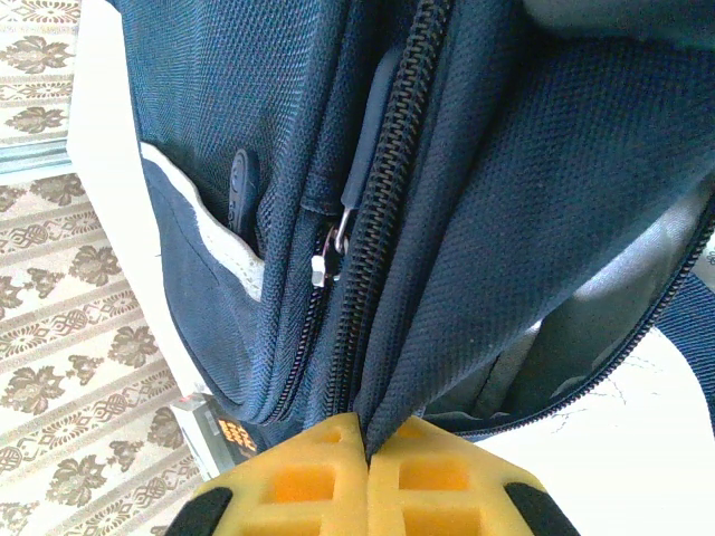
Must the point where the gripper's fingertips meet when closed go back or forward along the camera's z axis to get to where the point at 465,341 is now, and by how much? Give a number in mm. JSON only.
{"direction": "back", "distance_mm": 23}

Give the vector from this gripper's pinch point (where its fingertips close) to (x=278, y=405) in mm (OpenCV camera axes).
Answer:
(-23, 1, 22)

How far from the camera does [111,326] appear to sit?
67.5 cm

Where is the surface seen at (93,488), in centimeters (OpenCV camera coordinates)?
(-37.9, 31.3, 61.0)

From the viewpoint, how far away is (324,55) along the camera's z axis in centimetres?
7.8

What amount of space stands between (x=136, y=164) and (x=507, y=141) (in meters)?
0.466

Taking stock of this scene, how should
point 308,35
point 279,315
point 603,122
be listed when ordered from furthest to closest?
1. point 279,315
2. point 308,35
3. point 603,122

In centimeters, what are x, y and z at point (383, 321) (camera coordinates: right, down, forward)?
(0.4, 0.9, 7.8)

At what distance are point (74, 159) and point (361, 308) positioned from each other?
69.5 centimetres

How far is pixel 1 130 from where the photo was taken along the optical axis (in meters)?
0.590

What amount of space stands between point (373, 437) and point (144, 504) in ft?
2.378

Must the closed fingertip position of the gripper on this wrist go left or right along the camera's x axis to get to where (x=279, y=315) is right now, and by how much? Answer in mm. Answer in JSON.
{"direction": "left", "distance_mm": 20}

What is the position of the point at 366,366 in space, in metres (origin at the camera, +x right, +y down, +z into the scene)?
(0.001, 0.019, 0.082)

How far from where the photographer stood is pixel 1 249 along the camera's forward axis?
61.8 cm

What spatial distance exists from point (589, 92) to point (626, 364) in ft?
0.437

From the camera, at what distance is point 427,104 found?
7.0 centimetres

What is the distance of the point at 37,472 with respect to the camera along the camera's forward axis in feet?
1.900

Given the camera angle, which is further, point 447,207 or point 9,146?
point 9,146

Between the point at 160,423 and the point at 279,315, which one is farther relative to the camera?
the point at 160,423

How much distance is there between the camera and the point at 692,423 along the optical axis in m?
0.150

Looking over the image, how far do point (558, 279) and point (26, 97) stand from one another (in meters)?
0.705

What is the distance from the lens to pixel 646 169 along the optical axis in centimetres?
6.0

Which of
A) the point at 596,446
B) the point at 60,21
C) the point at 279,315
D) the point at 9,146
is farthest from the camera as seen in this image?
the point at 9,146

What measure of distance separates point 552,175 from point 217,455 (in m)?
0.547

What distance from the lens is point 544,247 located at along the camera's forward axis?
0.066 meters

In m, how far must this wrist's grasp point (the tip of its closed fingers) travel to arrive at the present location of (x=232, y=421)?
0.416

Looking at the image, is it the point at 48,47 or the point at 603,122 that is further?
the point at 48,47
